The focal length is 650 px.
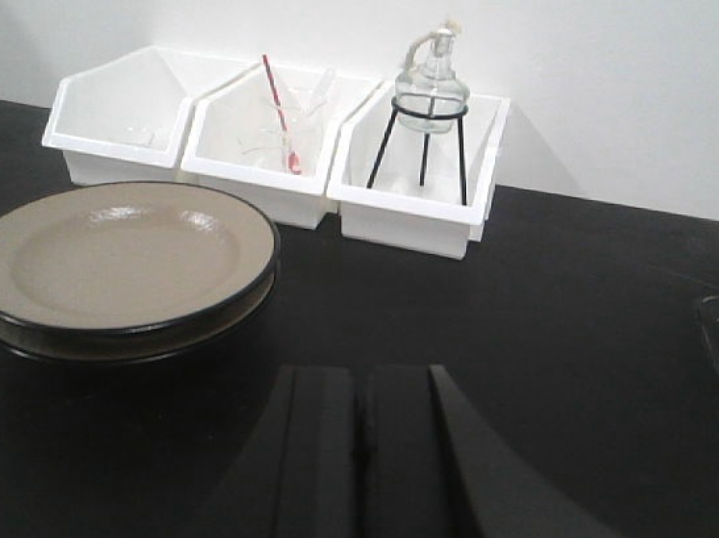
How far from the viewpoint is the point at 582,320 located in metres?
0.59

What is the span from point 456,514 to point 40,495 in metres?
0.39

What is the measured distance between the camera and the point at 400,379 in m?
0.11

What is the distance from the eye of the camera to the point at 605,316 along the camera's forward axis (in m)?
0.60

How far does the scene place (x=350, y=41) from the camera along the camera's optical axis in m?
0.80

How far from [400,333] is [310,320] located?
78mm

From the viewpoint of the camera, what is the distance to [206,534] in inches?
2.94

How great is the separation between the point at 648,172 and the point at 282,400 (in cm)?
78.0

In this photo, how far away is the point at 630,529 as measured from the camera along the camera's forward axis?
40.3cm

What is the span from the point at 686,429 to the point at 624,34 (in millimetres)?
446

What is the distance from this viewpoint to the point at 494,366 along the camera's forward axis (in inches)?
20.62

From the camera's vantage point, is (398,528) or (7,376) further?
(7,376)

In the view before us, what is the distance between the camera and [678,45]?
70.6cm

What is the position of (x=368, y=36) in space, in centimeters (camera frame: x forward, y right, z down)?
(79.0, 1.1, -28.6)

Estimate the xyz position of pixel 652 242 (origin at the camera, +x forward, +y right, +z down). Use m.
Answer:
(0.726, 0.325, -0.030)

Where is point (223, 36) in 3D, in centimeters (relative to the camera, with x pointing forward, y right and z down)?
(84.0, -17.7, -30.3)

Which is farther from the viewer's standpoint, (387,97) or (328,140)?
(387,97)

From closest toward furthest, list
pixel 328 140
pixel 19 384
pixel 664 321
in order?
pixel 19 384
pixel 664 321
pixel 328 140

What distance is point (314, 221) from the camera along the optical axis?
2.262 ft

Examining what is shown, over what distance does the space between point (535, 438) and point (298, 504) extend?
41.0 cm

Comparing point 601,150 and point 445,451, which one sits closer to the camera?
point 445,451

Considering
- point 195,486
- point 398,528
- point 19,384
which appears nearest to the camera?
point 398,528

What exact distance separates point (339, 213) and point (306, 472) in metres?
0.64
